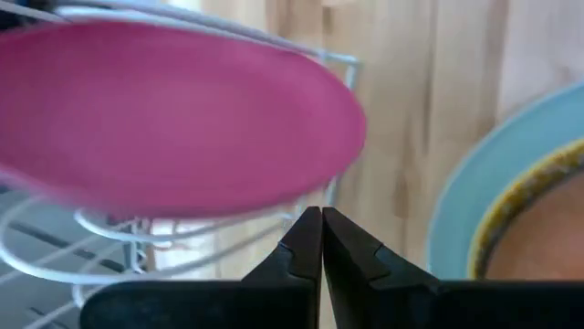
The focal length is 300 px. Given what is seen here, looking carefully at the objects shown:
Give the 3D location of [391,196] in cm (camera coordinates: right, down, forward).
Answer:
(8.2, 2.4, 25.0)

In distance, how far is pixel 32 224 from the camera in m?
2.371

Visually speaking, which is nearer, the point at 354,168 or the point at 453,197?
the point at 453,197

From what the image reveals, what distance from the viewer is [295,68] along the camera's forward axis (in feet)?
0.617

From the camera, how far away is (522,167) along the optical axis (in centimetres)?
19.0

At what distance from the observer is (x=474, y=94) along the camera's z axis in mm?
210

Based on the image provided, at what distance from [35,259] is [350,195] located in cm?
323.1

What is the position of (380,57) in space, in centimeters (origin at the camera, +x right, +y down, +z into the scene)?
(6.8, -8.8, 23.4)

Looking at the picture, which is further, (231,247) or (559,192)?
(231,247)

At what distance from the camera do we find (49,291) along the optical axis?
8.096ft

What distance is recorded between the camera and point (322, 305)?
0.301 m

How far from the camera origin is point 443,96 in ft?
0.720

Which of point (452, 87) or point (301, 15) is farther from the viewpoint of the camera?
point (301, 15)

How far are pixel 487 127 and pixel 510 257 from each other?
3.51 inches

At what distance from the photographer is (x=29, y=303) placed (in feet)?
8.766

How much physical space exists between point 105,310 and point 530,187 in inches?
8.96

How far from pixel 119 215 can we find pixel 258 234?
0.226 meters
